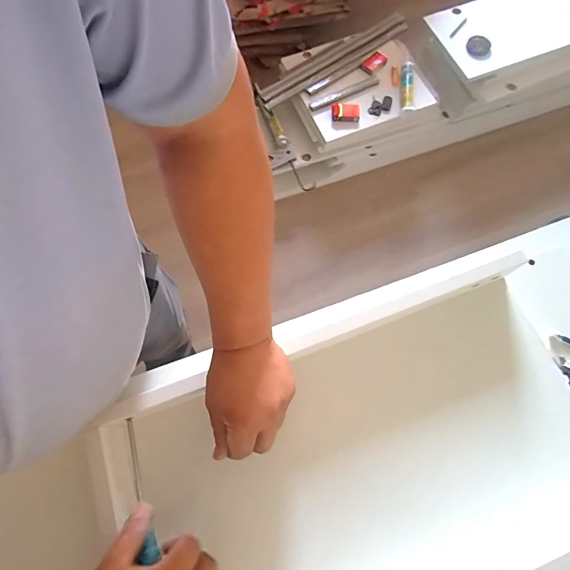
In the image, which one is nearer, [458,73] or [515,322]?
[515,322]

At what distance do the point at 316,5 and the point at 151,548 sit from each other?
1892mm

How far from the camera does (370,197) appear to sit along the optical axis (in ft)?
5.69

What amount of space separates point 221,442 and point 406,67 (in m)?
1.53

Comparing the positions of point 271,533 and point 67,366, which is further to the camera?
point 271,533

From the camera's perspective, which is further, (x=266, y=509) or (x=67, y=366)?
(x=266, y=509)

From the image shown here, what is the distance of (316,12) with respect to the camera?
164.9cm

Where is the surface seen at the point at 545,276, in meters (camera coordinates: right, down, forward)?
(0.450, -0.014, 0.658)

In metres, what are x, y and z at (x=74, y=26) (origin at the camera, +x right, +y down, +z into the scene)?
(-0.098, -0.120, 0.177)

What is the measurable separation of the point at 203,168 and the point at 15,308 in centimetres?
16.3

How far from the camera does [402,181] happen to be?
5.703ft

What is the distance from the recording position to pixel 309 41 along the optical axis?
1.87 m

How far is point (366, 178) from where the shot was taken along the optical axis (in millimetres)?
1735

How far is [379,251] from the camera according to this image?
1.53 meters

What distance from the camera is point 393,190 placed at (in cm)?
173.7

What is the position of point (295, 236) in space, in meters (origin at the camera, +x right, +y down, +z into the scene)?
(0.043, -0.195, 1.541)

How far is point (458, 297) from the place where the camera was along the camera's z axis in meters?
0.56

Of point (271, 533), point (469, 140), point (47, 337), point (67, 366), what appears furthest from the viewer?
point (469, 140)

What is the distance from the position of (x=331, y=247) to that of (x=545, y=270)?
0.93m

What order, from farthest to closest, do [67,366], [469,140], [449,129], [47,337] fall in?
1. [469,140]
2. [449,129]
3. [67,366]
4. [47,337]

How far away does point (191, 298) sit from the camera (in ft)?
3.90

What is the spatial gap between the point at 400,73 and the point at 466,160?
0.57 meters
